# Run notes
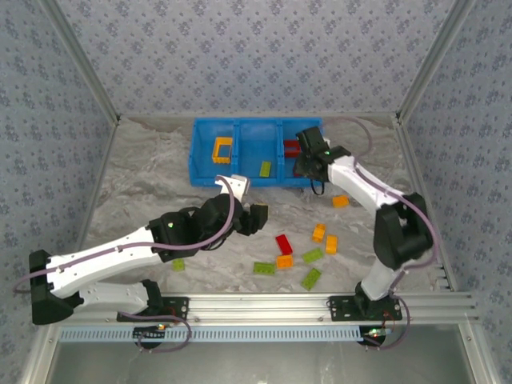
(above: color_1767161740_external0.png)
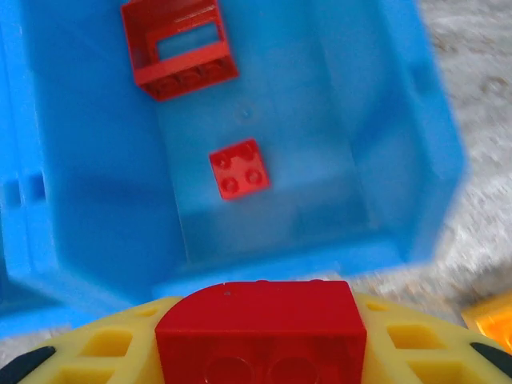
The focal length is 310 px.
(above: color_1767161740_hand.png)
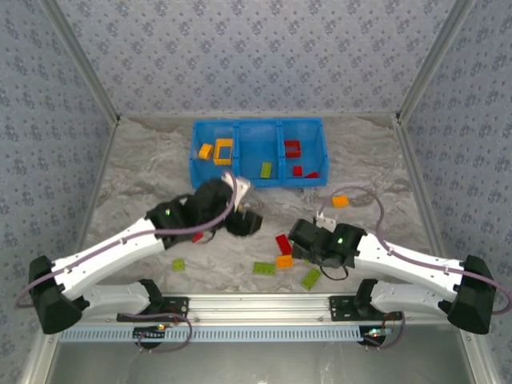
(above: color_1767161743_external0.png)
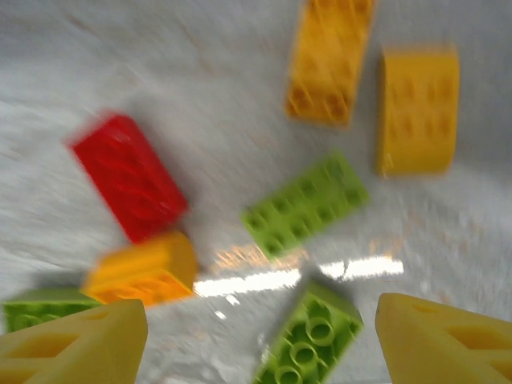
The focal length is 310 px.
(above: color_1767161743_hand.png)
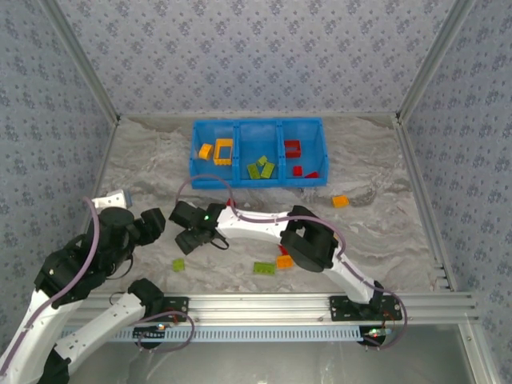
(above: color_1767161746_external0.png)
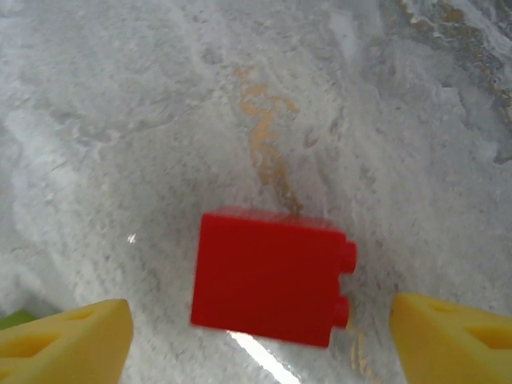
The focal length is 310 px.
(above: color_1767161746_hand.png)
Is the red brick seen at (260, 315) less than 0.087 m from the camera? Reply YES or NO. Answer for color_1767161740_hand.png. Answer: YES.
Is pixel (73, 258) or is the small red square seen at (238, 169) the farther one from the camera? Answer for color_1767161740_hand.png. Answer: The small red square seen at (238, 169).
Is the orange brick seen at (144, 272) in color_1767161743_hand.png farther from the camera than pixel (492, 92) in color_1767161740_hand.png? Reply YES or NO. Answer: NO.
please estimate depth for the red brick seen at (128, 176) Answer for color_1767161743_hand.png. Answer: ~0.162 m.
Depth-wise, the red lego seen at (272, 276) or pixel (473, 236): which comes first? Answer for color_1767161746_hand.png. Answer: The red lego seen at (272, 276).
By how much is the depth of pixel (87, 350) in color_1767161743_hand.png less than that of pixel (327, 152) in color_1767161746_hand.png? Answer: 0.047 m.
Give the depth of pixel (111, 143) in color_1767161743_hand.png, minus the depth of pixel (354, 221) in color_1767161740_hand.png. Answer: -0.038 m.
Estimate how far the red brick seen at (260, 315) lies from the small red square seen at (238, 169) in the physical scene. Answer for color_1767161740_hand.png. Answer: ~0.136 m.
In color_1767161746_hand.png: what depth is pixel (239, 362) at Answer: ~0.116 m.
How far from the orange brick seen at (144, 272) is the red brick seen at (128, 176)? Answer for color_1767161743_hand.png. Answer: ~0.050 m.
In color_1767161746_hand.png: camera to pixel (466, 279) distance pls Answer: ~0.107 m.
